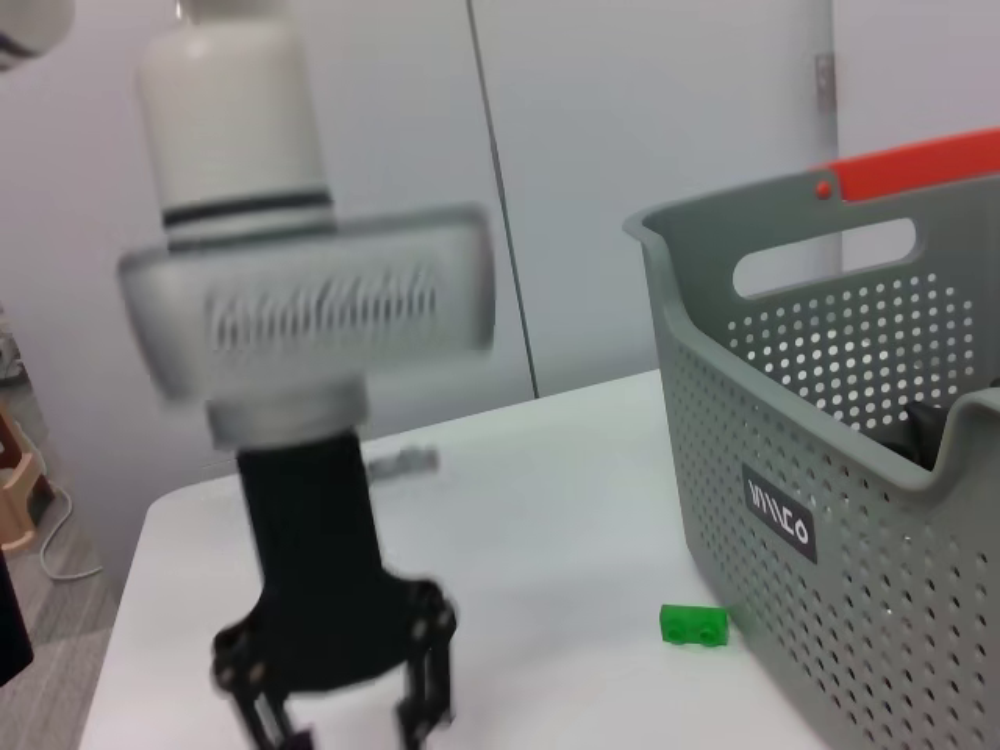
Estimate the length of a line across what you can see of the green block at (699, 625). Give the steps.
True span: about 3.1 cm
Endpoints: (659, 624), (726, 627)
Apparent span = sqrt((726 - 659)^2 + (627 - 624)^2) = 67 px
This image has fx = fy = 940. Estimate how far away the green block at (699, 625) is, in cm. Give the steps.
Depth = focal length * true span / apparent span = 940 * 3.1 / 67 = 43.5 cm
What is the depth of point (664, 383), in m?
0.467
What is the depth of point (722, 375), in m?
0.368
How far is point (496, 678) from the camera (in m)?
0.462
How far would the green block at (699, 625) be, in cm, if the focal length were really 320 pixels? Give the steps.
Depth = focal length * true span / apparent span = 320 * 3.1 / 67 = 14.8 cm
